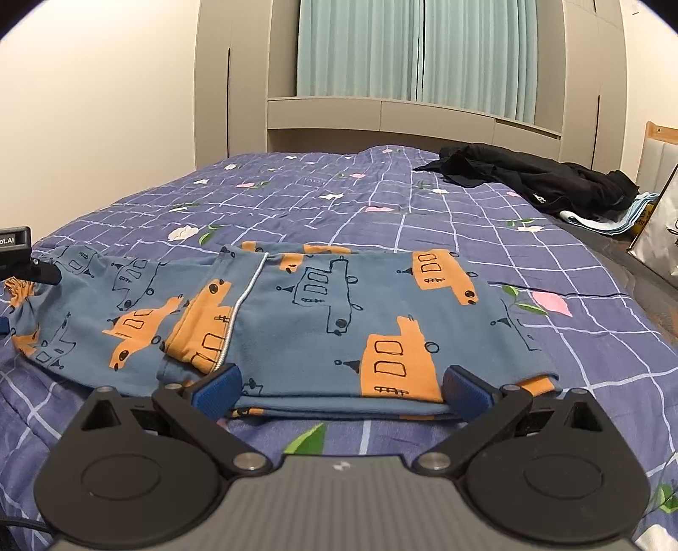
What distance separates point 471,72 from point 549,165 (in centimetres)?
146.9

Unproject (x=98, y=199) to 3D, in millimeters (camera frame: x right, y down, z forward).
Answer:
(-1191, -462, 1135)

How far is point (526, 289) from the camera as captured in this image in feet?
0.87

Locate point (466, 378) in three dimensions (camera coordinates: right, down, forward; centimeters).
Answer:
(4.6, 3.1, 10.8)

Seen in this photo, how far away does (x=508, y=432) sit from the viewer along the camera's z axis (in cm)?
6.8

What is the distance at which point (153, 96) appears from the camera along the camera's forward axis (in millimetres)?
1280

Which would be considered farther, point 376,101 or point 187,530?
point 376,101

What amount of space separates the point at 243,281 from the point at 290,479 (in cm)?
16.9

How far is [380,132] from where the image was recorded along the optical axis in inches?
66.86

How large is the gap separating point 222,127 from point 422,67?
1.43m

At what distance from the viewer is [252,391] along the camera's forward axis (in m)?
0.14

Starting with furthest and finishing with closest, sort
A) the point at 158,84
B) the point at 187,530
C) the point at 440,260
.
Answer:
the point at 158,84
the point at 440,260
the point at 187,530

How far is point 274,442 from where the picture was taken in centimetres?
11.5

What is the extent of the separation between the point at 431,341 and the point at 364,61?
2.32 meters

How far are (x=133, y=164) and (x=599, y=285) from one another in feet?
6.21

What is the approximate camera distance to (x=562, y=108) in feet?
4.36

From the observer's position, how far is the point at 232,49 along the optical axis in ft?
4.74

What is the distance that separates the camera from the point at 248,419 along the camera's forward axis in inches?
5.01

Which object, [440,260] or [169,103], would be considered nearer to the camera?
[440,260]

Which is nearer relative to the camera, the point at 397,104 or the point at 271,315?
the point at 271,315

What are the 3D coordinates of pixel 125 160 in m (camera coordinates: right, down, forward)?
(-1.140, -0.705, 1.246)

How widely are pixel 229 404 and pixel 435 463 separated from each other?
0.09 metres

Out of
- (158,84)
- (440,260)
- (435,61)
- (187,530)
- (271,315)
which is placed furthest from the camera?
(435,61)
